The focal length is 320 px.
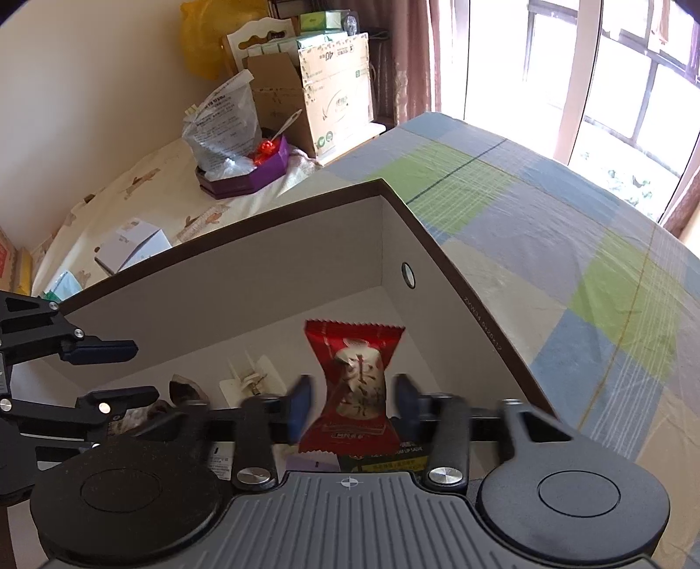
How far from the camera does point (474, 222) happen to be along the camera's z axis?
351 millimetres

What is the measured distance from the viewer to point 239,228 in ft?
0.667

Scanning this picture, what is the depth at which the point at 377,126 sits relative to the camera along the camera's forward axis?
122.7 centimetres

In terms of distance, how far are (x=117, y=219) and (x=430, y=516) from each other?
4.307 feet

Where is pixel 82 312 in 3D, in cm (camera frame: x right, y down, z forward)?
(-20.6, 0.7, 19.0)

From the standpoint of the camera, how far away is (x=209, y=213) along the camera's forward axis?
87.8 centimetres

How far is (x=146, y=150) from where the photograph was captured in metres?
1.217

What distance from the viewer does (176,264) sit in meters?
0.202

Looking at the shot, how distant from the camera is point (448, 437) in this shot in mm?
74

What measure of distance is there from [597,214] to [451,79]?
4.400ft

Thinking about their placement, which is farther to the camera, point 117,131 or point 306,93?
point 117,131

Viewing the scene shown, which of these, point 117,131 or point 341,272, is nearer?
point 341,272

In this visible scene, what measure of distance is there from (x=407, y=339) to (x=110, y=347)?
0.229m

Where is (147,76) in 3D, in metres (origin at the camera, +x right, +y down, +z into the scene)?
(-0.896, -1.003, 0.974)

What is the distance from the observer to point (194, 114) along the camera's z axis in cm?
81.5

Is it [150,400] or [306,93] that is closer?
[150,400]

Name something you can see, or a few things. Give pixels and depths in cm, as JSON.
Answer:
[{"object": "red snack packet", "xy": [357, 381], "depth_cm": 13.3}]

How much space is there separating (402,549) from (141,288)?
23.4cm
